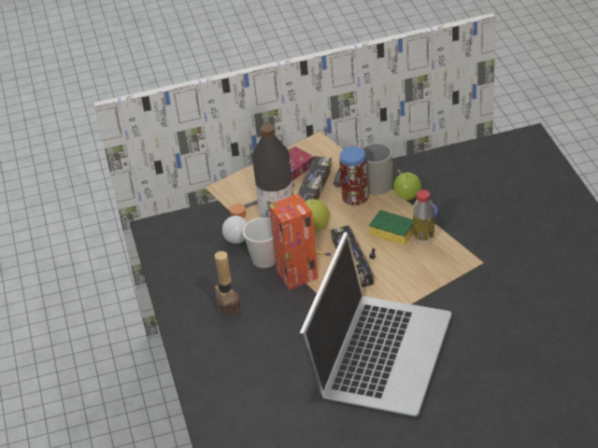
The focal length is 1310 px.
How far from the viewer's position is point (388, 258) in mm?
3113

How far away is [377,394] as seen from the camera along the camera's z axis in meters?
2.781

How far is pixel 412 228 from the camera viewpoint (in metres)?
3.154

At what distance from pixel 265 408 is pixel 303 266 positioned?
0.387 m

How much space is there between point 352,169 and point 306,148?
0.300 m

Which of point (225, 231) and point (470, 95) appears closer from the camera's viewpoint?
point (225, 231)

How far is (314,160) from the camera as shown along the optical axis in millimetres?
3357

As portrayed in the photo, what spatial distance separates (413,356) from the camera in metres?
2.856

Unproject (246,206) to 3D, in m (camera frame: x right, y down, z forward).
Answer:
(-0.132, -0.043, 3.284)

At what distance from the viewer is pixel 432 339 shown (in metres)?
2.889

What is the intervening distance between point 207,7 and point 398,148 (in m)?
1.891

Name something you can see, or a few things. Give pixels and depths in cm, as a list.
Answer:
- box (315, 178): 330.1 cm
- ball (234, 230): 314.9 cm

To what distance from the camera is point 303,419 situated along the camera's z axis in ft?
9.065

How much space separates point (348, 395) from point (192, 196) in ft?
3.707

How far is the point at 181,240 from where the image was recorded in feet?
10.563

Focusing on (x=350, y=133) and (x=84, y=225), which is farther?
(x=84, y=225)

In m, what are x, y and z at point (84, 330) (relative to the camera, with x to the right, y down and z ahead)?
(-0.671, 0.335, 4.100)

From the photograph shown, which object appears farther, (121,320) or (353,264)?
(121,320)
